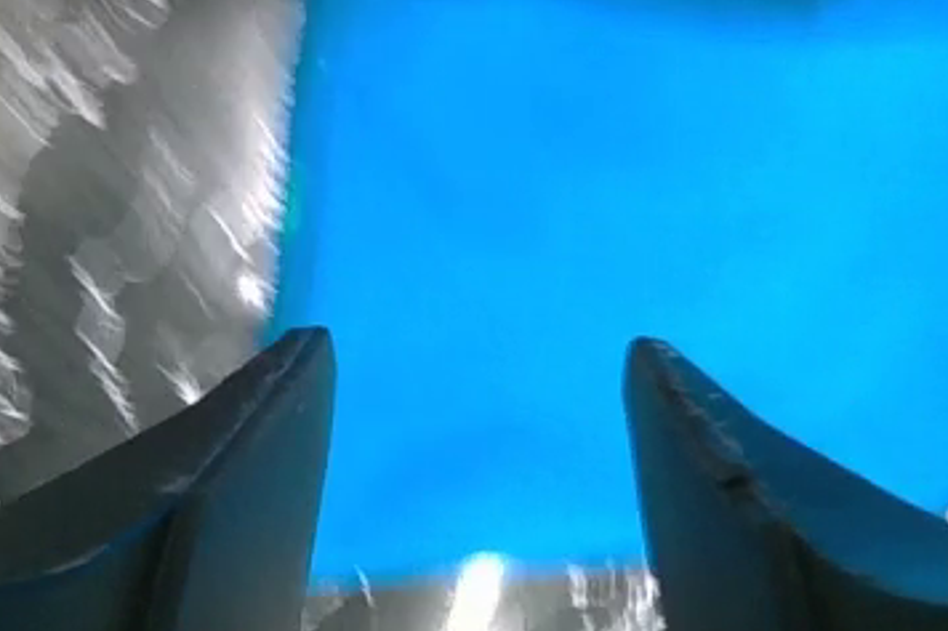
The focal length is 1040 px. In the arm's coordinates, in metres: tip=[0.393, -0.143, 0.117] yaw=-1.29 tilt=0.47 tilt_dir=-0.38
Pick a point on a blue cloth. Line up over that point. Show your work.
Blue cloth: pixel (589, 126)
Where the gripper would land: (349, 100)
Gap right in the image ~ 0.056 m
Gap up in the image ~ -0.011 m
Image right, in the arm's axes = (cos(yaw), sin(yaw)) = (cos(-1.29), sin(-1.29)) = (0.277, -0.961)
Image up, in the arm's axes = (-sin(yaw), cos(yaw)) = (0.961, 0.277)
Move = gap right * image right + gap up * image up = 0.056 * (0.277, -0.961) + (-0.011) * (0.961, 0.277) = (0.005, -0.057) m
New position = tip + move = (0.393, -0.143) + (0.005, -0.057) = (0.398, -0.200) m
Length of the move = sqrt(0.005**2 + (-0.057)**2) = 0.057 m
Lined up before the move (within 0.02 m)? 0.057 >= 0.02, so no
